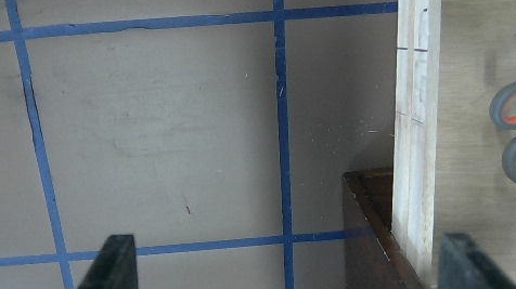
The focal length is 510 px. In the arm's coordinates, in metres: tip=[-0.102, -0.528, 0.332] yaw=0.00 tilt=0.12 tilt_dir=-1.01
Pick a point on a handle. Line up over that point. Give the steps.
Handle: at (511, 122)
Spot straight below the gripper: (249, 52)
Offset right in the image ≈ 0.194 m
Offset up in the image ≈ -0.039 m
Image right, in the arm's axes = (cos(yaw), sin(yaw)) = (cos(0.00), sin(0.00)) = (1.000, 0.000)
Image up, in the arm's axes = (-sin(yaw), cos(yaw)) = (0.000, 1.000)
Move = offset right · image right + offset up · image up = 0.194 · (1.000, 0.000) + (-0.039) · (0.000, 1.000) = (0.194, -0.039) m
New position = tip + move = (-0.102, -0.528) + (0.194, -0.039) = (0.092, -0.567) m
Length of the move = √(0.194² + (-0.039)²) = 0.198 m
Lined up before the move (within 0.02 m)? 0.198 ≥ 0.02, so no
